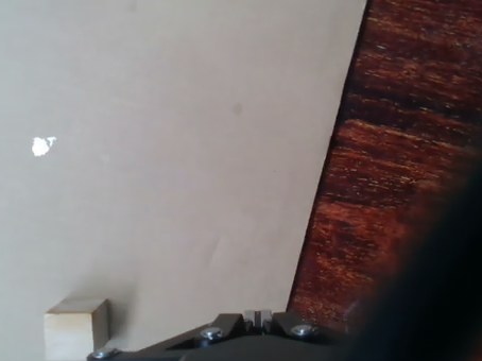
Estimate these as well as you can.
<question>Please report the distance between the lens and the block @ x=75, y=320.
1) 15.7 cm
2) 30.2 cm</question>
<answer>2)</answer>
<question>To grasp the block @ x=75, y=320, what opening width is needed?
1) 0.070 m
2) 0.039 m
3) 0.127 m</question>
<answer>2)</answer>
